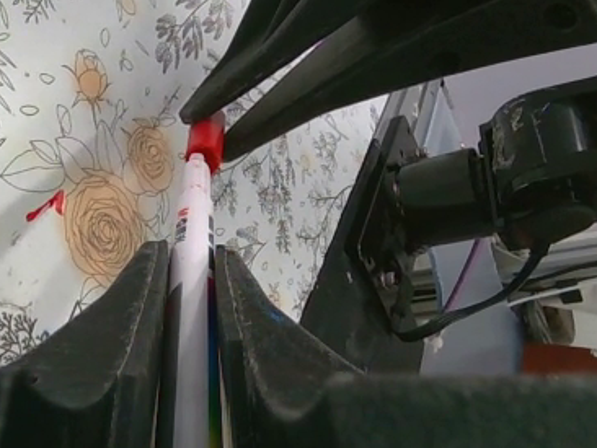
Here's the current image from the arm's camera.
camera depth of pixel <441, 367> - 500 mm
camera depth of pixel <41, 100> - 194 mm
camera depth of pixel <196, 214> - 151 mm
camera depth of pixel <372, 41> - 195 mm
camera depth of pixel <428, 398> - 35 mm
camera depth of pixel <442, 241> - 464 mm
